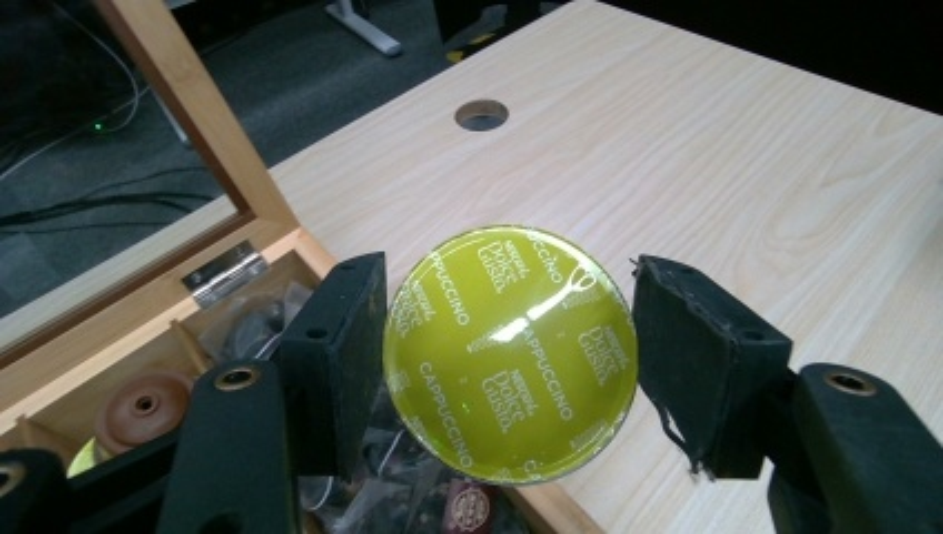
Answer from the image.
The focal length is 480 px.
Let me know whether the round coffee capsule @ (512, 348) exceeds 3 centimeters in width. Yes
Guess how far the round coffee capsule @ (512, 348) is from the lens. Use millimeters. 93 millimeters
